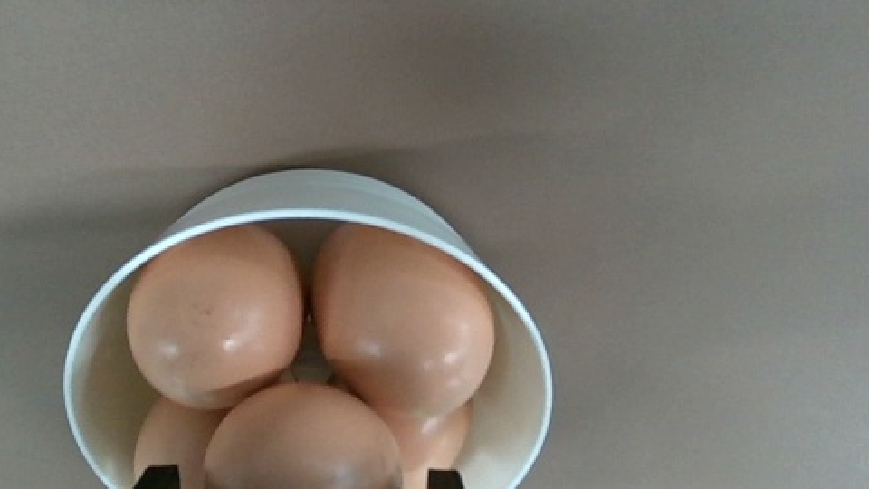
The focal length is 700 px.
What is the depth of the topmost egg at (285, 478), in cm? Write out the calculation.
True size ≈ 4.3 cm
Opposite edges: (203, 478), (402, 478)
Size in the image = 402 - 203 = 199 px
Depth = focal length * true size / size in the image = 700 * 4.3 / 199 = 15.1 cm
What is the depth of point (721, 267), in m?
0.213
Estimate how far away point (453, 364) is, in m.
0.159
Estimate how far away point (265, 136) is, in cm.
18.7
